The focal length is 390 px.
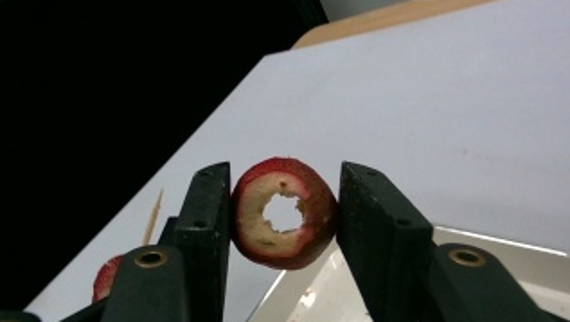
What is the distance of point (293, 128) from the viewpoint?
0.392 meters

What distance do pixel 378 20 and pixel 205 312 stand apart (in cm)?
49.3

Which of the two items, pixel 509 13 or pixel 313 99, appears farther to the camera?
pixel 313 99

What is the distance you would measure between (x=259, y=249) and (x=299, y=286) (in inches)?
6.02

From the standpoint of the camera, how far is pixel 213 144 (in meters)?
0.486

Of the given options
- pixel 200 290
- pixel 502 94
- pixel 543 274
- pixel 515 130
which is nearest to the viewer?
pixel 200 290

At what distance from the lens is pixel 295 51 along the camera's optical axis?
57.3cm

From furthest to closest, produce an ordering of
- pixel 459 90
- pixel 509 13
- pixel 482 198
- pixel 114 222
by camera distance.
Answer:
pixel 114 222 → pixel 509 13 → pixel 459 90 → pixel 482 198

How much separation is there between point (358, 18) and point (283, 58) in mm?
116

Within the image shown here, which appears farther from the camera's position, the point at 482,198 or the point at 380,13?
the point at 380,13

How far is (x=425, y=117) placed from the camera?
0.288m

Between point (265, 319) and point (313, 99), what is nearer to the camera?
point (265, 319)

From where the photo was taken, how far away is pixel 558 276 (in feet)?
0.511

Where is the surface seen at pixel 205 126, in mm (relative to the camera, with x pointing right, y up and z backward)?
(-114, 49, -553)

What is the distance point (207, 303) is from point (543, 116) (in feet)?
0.758

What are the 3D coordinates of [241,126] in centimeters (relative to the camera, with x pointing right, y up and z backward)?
(-5.3, 4.1, -47.5)

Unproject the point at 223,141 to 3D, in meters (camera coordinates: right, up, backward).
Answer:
(-0.076, 0.024, -0.475)

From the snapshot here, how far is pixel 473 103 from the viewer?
0.888ft

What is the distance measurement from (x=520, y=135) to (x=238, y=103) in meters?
0.378

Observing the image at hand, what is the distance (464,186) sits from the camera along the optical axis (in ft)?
0.736

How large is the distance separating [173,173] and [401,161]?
0.312m

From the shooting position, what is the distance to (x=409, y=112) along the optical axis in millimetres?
303

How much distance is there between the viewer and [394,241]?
7.0cm
